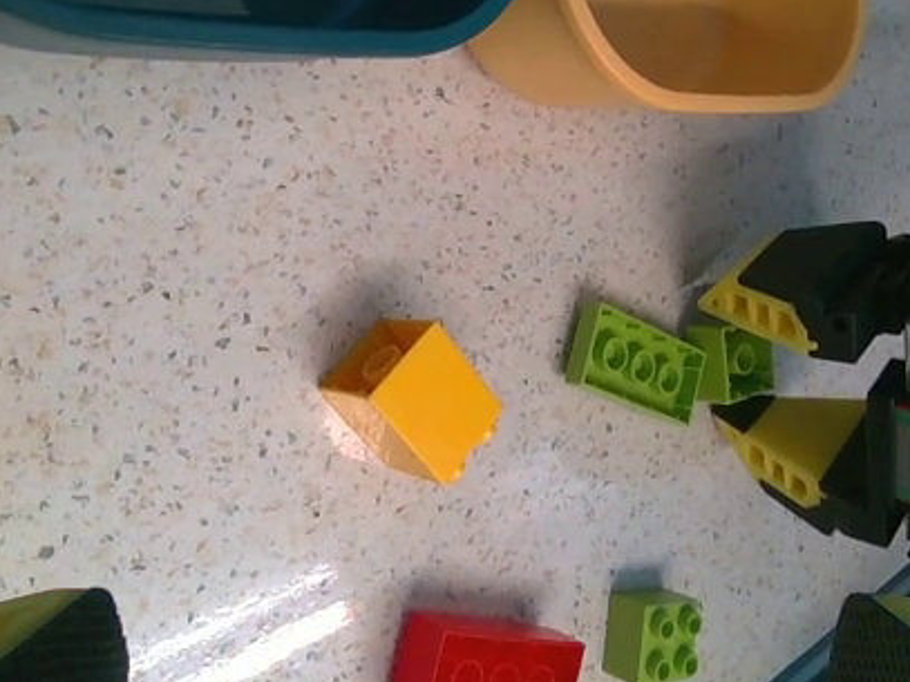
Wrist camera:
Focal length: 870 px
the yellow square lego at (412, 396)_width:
48 mm
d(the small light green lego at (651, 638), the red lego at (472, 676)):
88 mm
